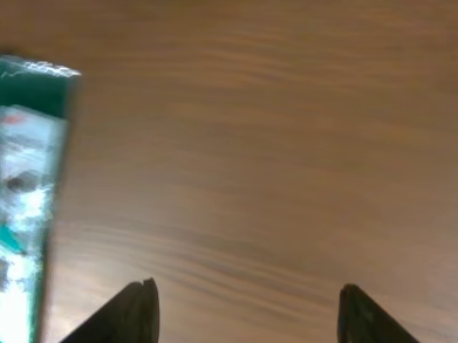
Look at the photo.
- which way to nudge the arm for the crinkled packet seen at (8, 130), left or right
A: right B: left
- B: left
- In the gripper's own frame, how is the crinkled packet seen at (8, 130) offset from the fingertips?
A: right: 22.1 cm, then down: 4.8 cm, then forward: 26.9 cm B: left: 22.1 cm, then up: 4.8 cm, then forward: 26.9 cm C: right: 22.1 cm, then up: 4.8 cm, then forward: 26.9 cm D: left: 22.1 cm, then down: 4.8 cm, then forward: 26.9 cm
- D: left: 22.1 cm, then down: 4.8 cm, then forward: 26.9 cm
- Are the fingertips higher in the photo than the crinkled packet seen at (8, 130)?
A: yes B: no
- B: no
